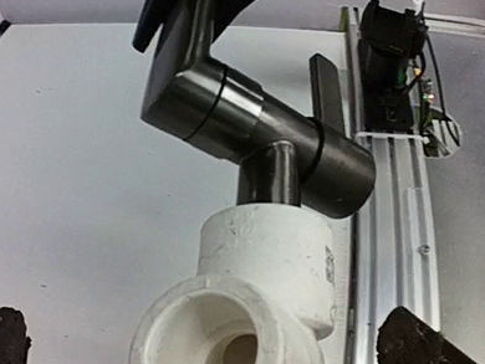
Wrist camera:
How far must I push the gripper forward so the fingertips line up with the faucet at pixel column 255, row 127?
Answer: Approx. 4.7 cm.
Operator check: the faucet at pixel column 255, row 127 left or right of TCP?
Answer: I'd say right.
